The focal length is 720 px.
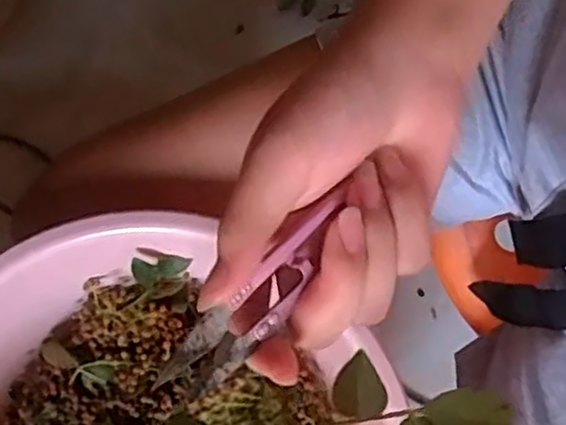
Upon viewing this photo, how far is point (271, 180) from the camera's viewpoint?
241 mm

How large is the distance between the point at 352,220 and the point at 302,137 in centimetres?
3.3

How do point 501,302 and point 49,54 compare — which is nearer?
point 501,302

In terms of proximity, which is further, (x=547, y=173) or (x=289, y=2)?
(x=289, y=2)

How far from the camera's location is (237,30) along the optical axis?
108.7 cm

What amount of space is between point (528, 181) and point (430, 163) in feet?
0.63

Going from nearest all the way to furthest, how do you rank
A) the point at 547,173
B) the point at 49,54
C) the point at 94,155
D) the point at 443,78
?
the point at 443,78
the point at 547,173
the point at 94,155
the point at 49,54

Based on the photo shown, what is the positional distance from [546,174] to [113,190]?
280 mm

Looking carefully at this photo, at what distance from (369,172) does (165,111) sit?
27.4cm

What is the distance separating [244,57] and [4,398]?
2.295 ft

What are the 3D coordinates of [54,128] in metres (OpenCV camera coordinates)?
(-0.335, -0.122, 1.042)

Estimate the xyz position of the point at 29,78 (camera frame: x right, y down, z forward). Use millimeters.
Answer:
(-361, -191, 1014)

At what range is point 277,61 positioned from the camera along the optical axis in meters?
0.52

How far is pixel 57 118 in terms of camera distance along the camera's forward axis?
1.04m

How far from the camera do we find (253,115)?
0.49 metres

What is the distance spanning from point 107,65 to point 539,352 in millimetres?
780

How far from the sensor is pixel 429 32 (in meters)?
0.27

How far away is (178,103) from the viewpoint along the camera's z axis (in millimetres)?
507

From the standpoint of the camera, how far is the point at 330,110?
245 mm

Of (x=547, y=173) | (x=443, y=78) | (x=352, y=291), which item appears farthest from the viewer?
(x=547, y=173)

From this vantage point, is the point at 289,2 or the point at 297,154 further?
the point at 289,2

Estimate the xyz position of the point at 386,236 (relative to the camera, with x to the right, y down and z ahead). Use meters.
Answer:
(0.036, 0.008, 0.251)

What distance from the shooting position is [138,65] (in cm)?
106.2
